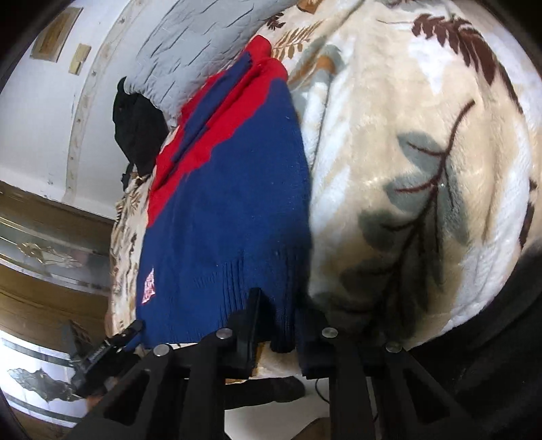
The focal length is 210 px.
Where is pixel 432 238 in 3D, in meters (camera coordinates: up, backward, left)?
(-0.001, -0.065, -0.063)

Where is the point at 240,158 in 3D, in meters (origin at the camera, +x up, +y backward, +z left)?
(0.067, -0.167, 0.030)

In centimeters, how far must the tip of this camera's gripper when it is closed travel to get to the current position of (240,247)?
3.9

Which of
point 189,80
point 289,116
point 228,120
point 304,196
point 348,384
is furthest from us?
point 189,80

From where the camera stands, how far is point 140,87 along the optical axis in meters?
0.402

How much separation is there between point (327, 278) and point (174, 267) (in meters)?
0.180

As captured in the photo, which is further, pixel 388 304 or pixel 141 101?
pixel 141 101

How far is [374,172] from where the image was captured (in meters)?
0.081

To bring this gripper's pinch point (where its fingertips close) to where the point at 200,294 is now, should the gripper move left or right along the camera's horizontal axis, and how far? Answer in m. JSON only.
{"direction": "left", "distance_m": 0.064}

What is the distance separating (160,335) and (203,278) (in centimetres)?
12.7

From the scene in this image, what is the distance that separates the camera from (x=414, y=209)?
7.0cm

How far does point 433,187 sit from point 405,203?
15mm

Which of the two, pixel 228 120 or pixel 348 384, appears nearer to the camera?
pixel 348 384

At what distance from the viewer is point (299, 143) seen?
120 mm

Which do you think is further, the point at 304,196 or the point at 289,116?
the point at 289,116

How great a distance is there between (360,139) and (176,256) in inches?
8.16

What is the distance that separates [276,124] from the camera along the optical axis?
0.463 ft

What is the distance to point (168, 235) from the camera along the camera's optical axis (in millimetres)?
248

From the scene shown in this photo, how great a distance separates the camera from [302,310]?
95 mm

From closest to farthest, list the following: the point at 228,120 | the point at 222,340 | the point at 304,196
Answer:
the point at 222,340, the point at 304,196, the point at 228,120

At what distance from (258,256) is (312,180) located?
5.4cm

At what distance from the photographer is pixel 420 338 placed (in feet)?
0.229

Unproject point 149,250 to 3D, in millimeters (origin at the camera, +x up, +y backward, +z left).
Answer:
(-23, -306, 213)

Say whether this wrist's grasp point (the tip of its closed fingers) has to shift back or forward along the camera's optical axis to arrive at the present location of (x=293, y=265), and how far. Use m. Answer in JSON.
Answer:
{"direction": "back", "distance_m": 0.024}

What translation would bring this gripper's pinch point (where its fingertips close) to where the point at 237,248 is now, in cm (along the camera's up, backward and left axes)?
(2.9, -0.9, 2.6)

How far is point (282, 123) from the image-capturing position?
137mm

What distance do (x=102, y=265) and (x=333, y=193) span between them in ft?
5.248
